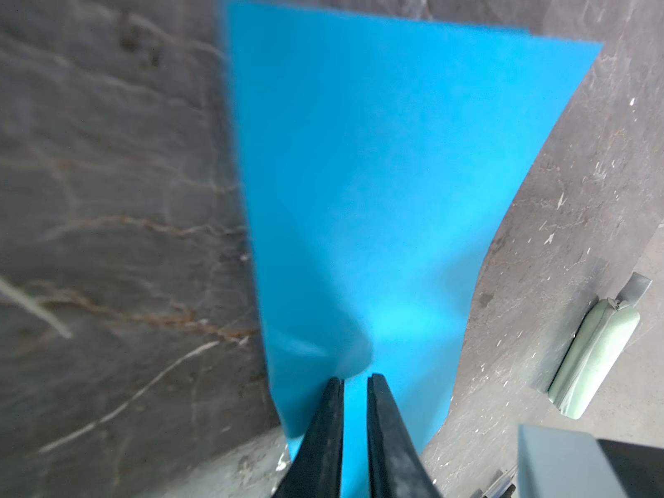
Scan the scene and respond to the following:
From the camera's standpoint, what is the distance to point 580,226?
18.5 cm

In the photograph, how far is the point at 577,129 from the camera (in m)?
0.12

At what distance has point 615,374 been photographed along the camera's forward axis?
0.49 meters

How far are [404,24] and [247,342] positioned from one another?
7.8 cm

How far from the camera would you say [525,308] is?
0.19 metres

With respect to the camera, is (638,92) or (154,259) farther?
(638,92)

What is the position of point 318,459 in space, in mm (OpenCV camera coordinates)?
(-3, 45, 66)

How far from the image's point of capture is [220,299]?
0.06 meters

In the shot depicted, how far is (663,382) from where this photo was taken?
0.45 meters

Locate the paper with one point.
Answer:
(389, 172)

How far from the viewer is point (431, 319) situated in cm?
11.6

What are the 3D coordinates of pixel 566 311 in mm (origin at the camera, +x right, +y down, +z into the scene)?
(240, 59, 267)

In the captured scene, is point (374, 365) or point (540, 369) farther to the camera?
point (540, 369)

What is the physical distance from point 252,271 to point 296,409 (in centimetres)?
5.0

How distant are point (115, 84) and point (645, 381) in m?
0.77

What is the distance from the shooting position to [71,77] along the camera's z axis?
39mm

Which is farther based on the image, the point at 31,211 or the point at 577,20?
the point at 577,20

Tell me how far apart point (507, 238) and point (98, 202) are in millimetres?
145
